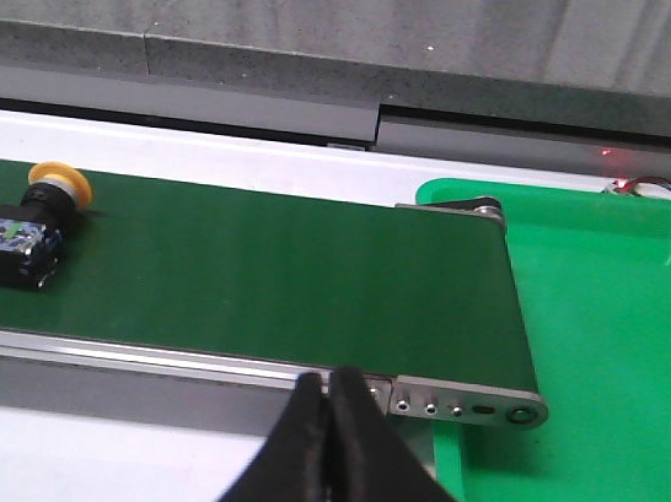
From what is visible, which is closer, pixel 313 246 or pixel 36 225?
pixel 36 225

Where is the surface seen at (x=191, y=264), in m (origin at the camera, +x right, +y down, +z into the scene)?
(-0.087, 0.008, 0.363)

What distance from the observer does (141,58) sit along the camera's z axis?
0.543 metres

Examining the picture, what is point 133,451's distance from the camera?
34.1 centimetres

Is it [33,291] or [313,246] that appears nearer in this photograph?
[33,291]

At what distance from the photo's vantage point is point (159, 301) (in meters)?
0.337

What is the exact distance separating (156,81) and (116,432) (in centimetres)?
34.3

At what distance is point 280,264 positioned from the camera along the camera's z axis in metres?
0.371

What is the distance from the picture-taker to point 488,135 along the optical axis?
588 millimetres

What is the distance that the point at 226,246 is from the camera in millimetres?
379

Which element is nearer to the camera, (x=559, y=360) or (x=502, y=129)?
(x=559, y=360)

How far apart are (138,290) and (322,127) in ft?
0.990

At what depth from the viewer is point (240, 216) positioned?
1.319ft

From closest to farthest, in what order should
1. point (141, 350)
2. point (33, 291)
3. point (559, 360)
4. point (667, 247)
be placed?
point (141, 350)
point (33, 291)
point (559, 360)
point (667, 247)

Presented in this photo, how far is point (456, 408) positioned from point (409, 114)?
341 millimetres

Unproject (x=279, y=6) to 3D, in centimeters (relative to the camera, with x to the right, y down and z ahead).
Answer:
(-5.7, -24.9, 62.0)

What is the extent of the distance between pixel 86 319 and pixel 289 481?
0.911 feet

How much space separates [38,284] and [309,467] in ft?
0.991

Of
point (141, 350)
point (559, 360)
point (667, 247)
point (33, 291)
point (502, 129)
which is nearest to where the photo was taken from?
point (141, 350)

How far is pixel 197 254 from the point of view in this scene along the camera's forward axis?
370 millimetres

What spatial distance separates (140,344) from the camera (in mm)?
314

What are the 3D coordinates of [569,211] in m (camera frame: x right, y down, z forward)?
(0.200, -0.034, 0.524)

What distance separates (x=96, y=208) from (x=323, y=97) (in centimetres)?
24.9
